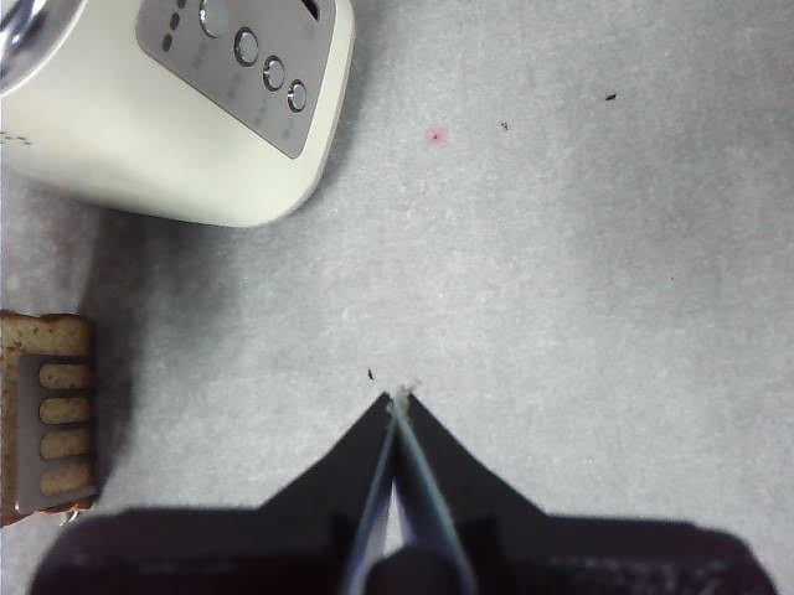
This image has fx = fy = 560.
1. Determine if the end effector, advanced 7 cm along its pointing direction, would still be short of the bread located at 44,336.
Yes.
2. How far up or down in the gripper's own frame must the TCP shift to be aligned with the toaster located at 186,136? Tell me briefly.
The gripper should go 5.2 cm up.
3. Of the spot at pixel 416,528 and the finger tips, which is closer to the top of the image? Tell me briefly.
The finger tips are closer to the top edge than the spot at pixel 416,528.
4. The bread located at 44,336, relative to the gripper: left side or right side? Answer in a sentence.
With respect to the fingers, the bread located at 44,336 is located on the left.
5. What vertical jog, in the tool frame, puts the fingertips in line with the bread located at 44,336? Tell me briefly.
The gripper should go 5.8 cm down.
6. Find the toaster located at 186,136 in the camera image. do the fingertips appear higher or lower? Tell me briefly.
In the camera image, the fingertips appear lower than the toaster located at 186,136.
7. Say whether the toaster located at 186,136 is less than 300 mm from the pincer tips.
Yes.
